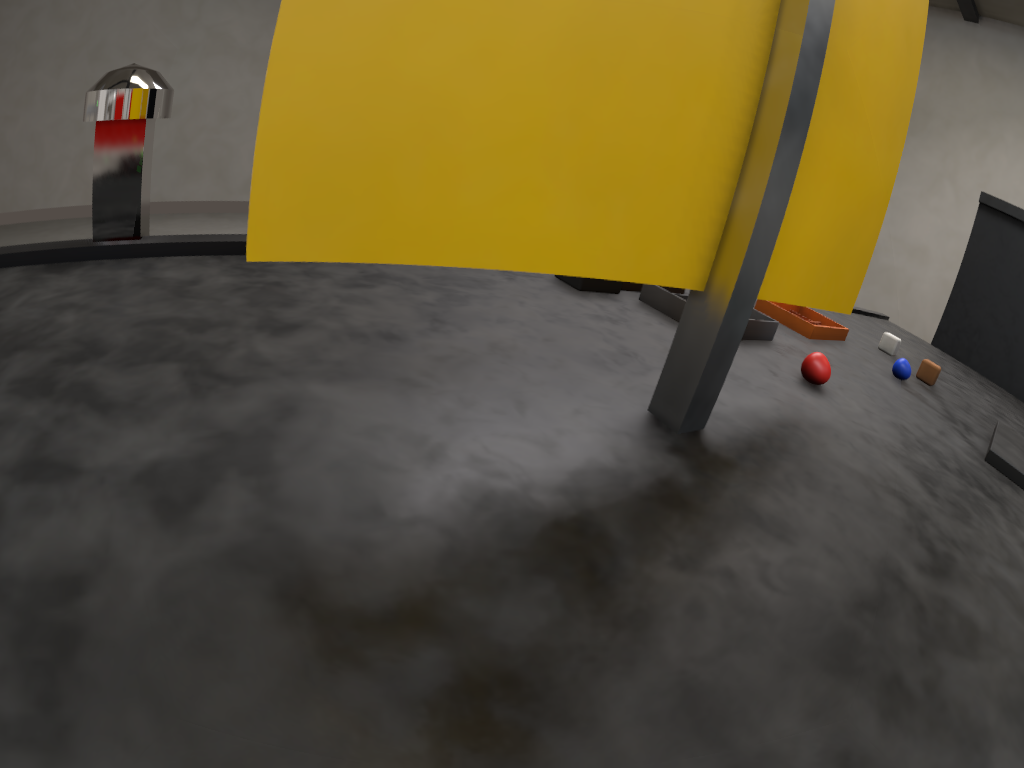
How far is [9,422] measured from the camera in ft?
0.512

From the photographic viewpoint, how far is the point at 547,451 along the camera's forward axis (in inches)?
10.09

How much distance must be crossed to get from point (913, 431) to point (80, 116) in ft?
21.715

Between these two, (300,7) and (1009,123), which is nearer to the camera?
(300,7)

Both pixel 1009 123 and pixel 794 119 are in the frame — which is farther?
pixel 1009 123

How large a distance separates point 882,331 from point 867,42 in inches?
47.02

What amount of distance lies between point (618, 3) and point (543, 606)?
0.244 meters

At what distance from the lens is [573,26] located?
16.2 cm

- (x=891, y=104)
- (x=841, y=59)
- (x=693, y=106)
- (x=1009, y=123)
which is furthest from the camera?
(x=1009, y=123)

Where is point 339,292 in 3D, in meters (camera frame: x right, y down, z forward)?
(-0.148, -0.079, 0.403)

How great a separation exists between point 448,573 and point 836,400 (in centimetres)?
47.0

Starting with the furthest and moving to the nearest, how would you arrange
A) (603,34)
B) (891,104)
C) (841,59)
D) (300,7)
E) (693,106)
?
(891,104)
(841,59)
(693,106)
(603,34)
(300,7)

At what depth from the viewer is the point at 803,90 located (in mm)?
213

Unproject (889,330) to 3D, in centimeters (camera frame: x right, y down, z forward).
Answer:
(118.3, -16.8, 123.2)

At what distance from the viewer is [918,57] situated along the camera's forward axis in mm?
294

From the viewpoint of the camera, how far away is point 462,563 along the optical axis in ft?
0.575

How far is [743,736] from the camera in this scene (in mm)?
122

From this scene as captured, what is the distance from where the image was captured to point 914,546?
0.234 metres

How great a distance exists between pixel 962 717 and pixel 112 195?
0.728 meters

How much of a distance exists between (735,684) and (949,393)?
0.950 metres

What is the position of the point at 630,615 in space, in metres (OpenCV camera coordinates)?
(0.044, 0.086, 0.167)

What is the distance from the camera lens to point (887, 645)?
0.526 feet

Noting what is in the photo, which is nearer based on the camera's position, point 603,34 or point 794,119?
point 603,34
